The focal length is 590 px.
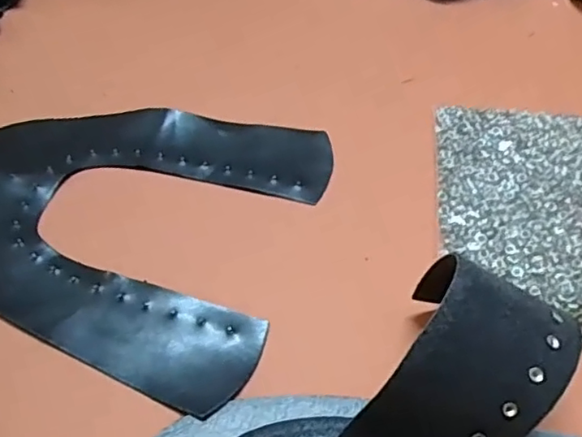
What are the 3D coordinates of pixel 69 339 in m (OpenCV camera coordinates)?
(-0.129, 0.070, 0.329)

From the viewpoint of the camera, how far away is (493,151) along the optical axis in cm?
42.1

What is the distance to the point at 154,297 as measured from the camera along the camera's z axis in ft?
1.14

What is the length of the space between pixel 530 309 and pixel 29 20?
514 millimetres

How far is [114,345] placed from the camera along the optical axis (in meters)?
0.33

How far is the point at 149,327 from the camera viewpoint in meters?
0.34

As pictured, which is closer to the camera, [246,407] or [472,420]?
[472,420]

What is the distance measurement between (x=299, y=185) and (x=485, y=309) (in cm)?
19.8

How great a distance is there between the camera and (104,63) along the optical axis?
1.701 feet

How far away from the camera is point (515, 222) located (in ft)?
1.26

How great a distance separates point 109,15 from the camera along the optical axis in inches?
22.26

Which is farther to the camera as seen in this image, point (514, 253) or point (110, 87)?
point (110, 87)

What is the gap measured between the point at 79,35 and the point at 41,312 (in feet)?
1.00

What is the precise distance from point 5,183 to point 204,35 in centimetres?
23.9

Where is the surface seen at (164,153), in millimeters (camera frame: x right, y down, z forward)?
(-94, -47, 435)

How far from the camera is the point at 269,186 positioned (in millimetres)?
415

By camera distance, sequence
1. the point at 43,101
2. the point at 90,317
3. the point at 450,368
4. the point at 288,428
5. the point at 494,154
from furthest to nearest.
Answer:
the point at 43,101, the point at 494,154, the point at 90,317, the point at 288,428, the point at 450,368

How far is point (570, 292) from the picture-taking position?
35.3 centimetres

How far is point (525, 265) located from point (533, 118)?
0.13m

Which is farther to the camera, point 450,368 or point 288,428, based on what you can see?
point 288,428

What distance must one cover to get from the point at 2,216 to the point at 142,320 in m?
0.14

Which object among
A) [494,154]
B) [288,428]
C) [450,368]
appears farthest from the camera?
[494,154]

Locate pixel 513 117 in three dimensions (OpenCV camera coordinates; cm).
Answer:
(15.5, -7.0, 44.1)
